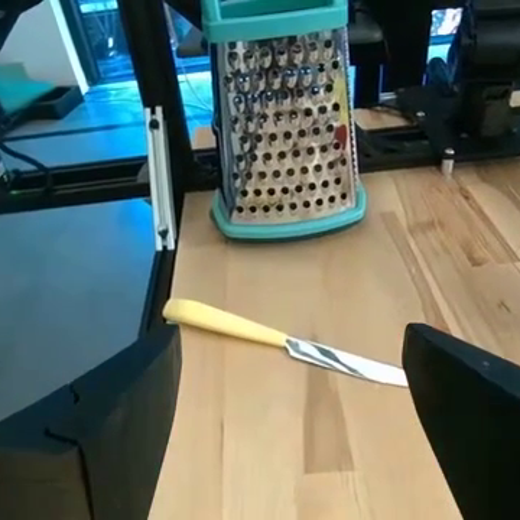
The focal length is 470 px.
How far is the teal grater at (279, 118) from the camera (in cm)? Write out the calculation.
Real span ≈ 11.8 cm
Edge pixels: (216, 121), (351, 115)
Apparent span = √((351 − 216)² + (121 − 115)²) = 135 px
Distance from the camera = focal length × real span ÷ apparent span = 470 × 11.8 ÷ 135 = 41.1 cm
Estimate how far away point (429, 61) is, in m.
0.711
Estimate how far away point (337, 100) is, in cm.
39.2
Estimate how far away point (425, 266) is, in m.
0.421
